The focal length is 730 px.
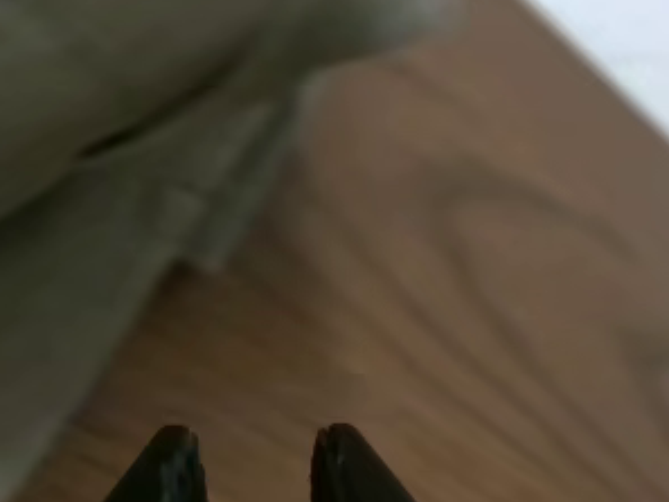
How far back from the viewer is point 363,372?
211 mm

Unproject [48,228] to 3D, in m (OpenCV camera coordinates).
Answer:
(-0.068, -0.005, 0.168)

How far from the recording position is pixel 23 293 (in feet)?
0.529

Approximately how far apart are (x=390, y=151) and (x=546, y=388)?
0.315 ft

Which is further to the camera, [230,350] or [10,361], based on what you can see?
[230,350]

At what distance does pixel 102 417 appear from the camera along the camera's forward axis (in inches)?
6.46

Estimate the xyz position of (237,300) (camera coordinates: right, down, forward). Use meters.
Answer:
(-0.026, 0.013, 0.190)

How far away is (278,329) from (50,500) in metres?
0.070

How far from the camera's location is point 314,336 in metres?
0.203

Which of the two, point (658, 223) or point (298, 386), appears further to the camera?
point (658, 223)

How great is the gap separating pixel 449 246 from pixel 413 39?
0.070 meters

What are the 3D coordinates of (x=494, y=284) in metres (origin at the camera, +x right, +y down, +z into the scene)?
(0.052, 0.011, 0.250)

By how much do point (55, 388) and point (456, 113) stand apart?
0.160 metres

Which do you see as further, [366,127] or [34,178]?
[366,127]

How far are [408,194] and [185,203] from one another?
77 mm

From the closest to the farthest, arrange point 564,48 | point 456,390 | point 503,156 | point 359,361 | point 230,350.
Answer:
point 230,350 → point 359,361 → point 456,390 → point 503,156 → point 564,48

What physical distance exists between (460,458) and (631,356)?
0.319 ft

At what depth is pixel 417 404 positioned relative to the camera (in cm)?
22.0

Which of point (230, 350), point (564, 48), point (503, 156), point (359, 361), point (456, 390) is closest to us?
point (230, 350)

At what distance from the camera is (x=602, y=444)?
26.8 centimetres

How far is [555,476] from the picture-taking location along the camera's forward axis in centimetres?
25.1

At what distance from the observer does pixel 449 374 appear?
23.0cm

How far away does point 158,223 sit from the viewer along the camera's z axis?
0.598ft
